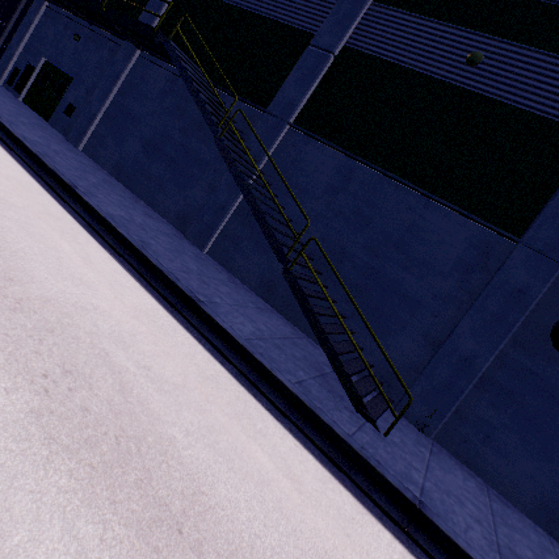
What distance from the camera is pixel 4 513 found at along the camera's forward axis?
2816 mm

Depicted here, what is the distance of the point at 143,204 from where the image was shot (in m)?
14.6

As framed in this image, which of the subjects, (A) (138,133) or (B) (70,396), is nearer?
(B) (70,396)

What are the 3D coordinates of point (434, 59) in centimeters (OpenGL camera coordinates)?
(427, 617, -1166)

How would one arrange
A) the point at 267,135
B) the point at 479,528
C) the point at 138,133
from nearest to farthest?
the point at 479,528
the point at 267,135
the point at 138,133

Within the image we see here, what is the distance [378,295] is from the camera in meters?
11.6

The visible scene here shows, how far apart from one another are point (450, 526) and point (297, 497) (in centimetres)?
287

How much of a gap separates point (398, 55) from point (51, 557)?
13.4 meters

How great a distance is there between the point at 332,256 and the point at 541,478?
655 centimetres

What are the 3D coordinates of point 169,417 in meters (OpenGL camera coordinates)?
(-1.31, -1.59, -5.01)

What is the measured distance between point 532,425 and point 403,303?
357 cm

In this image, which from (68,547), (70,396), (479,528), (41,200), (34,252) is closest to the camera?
(68,547)

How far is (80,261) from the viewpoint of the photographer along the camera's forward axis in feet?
23.6

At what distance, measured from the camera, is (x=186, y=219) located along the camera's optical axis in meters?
14.1

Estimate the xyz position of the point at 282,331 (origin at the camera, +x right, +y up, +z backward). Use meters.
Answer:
(0.01, -1.25, -10.95)

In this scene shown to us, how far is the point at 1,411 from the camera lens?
136 inches

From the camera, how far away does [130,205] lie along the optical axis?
12910 millimetres

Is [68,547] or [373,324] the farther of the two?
[373,324]

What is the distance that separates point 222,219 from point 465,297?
7150 millimetres

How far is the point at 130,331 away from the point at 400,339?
7.38 meters

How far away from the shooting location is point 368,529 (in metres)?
5.88

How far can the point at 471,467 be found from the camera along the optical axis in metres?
10.6

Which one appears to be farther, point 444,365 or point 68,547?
point 444,365
